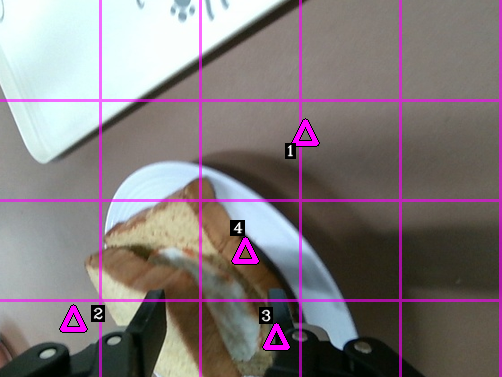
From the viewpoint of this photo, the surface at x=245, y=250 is 20.0cm away.
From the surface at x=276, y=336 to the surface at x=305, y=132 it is 10.8cm.
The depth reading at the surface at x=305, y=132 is 19.1cm.
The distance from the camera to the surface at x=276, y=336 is 12.5cm.
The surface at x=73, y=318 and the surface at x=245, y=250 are 39.1cm apart.
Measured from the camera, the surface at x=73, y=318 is 47.2cm away.
